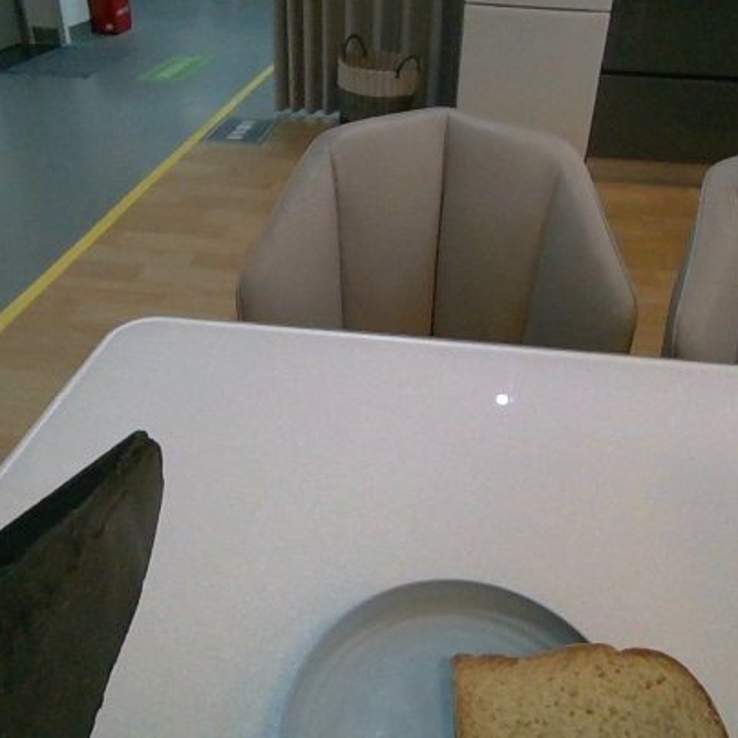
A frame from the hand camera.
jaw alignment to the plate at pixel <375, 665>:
left: 1.7 centimeters and down: 33.9 centimeters
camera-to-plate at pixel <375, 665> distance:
44.1 centimeters
